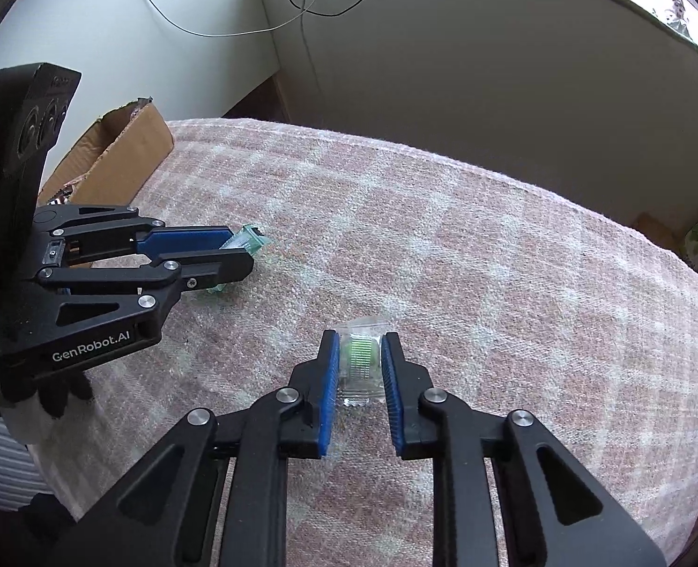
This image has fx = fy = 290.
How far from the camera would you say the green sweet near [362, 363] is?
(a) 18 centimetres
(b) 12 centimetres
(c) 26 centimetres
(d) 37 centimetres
(b) 12 centimetres
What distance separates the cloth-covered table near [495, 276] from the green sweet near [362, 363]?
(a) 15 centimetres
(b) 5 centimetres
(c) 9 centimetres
(c) 9 centimetres
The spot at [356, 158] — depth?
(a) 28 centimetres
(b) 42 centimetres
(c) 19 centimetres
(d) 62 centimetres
(c) 19 centimetres
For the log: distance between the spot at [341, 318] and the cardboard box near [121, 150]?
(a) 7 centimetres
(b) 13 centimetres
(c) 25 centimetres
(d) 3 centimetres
(c) 25 centimetres
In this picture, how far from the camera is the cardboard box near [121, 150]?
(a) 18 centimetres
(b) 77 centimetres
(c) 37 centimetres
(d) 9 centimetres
(a) 18 centimetres
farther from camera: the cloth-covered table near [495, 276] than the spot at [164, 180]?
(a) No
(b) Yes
(a) No
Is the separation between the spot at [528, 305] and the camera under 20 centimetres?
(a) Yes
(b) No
(a) Yes
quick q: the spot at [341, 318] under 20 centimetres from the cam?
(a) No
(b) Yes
(b) Yes
